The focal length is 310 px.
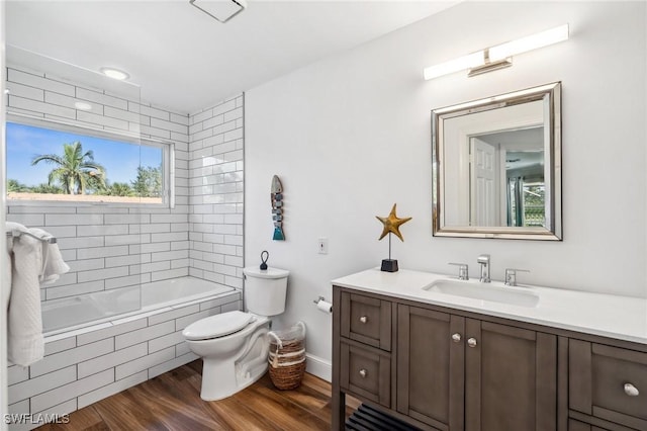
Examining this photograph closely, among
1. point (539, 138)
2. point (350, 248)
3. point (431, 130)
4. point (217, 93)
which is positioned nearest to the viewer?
point (539, 138)

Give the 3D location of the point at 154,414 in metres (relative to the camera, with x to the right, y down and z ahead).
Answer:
(-1.02, 1.20, 1.87)

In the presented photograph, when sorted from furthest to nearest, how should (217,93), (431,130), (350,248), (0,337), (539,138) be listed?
(217,93) > (350,248) > (431,130) > (539,138) > (0,337)

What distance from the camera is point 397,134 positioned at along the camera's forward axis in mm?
1931

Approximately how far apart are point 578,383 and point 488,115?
124cm

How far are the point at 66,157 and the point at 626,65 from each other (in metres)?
3.22

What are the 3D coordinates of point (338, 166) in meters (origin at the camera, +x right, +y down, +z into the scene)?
(0.10, -0.35, 2.20)

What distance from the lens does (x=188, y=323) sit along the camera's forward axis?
250cm

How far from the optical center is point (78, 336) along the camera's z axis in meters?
1.93

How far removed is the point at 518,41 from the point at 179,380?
293 centimetres

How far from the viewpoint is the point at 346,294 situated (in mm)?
1594

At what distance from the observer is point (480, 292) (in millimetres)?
1528

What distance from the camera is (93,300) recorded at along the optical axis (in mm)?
2229

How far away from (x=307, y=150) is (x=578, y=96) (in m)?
1.61

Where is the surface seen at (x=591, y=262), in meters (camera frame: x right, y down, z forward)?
(1.19, 0.21, 1.38)

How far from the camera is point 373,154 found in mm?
2029

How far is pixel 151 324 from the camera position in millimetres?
2273

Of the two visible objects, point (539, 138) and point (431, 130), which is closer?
point (539, 138)

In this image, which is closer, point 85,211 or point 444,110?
point 444,110

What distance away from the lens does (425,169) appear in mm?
1827

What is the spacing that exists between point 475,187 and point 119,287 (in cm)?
257

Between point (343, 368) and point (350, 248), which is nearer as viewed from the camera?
point (343, 368)

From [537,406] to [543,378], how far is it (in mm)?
100
